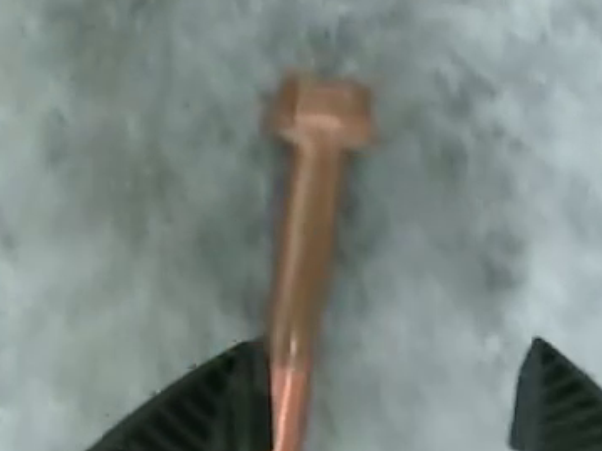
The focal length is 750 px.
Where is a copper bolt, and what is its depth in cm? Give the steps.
Pixel: (322, 116)
Edges: (304, 434), (323, 83)
Size in pixels = √((323 − 304)² + (434 − 83)²) = 352 px
Real size ≈ 5.9 cm
Distance from the camera = focal length × real size ÷ size in pixels = 750 × 5.9 ÷ 352 = 12.6 cm
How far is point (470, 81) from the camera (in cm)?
13.2
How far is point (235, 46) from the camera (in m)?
0.132
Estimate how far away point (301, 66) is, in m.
0.132
